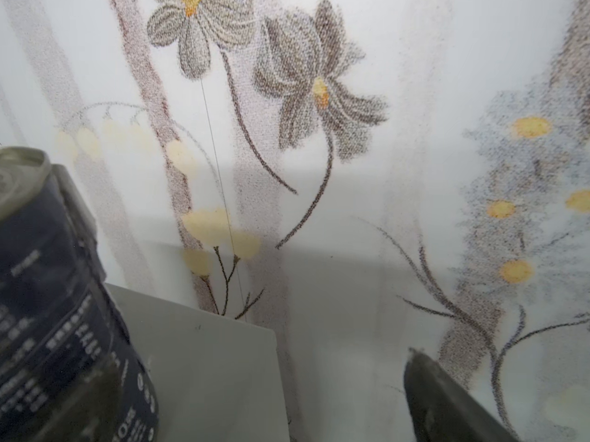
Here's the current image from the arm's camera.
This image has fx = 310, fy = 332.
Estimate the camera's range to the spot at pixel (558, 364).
Approximately 27.4 centimetres
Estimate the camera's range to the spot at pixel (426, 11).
Approximately 18.0 centimetres
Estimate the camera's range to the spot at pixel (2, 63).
Approximately 28.8 centimetres
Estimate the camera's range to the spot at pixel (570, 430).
Approximately 30.1 centimetres
